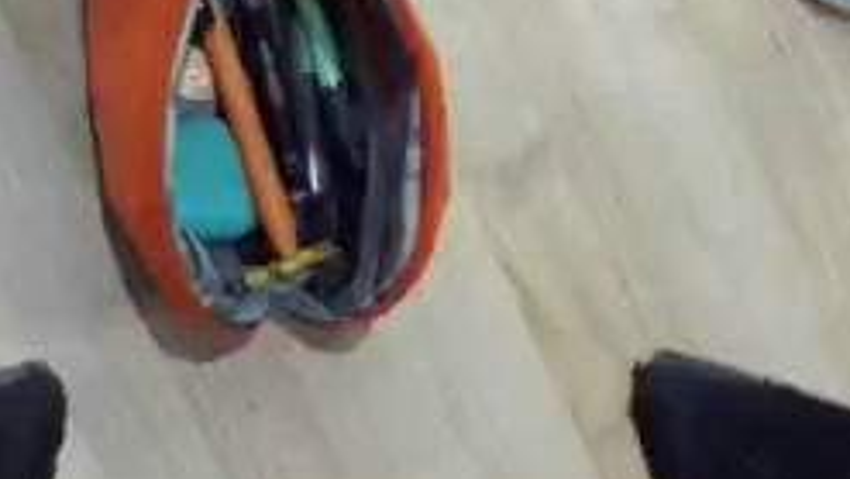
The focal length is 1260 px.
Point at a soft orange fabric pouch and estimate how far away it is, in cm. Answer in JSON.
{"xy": [256, 46], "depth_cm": 44.2}
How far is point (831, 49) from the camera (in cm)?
56.2
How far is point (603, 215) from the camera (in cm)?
51.5
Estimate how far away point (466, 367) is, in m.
0.49
